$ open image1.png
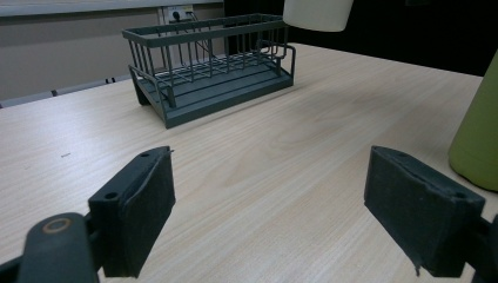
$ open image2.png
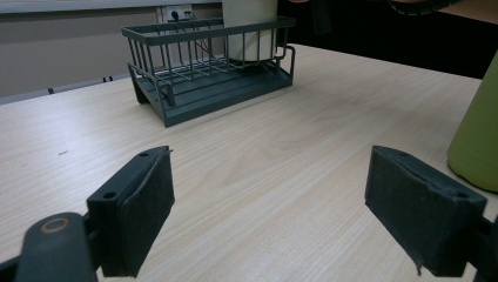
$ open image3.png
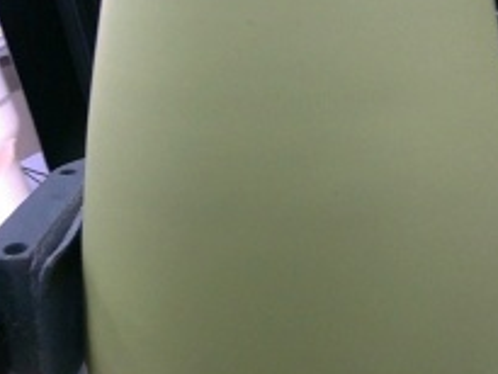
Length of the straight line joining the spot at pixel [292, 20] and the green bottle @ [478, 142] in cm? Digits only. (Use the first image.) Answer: 21.5
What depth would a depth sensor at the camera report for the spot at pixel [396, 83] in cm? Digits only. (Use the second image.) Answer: 44.8
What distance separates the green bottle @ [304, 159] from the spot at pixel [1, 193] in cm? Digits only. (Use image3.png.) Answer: 25.1
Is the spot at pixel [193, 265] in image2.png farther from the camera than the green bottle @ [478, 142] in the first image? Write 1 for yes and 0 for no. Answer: 0
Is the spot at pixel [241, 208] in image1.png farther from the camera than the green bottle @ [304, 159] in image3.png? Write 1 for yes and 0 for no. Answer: 1
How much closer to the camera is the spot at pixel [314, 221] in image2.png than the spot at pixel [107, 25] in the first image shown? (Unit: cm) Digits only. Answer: 120.1
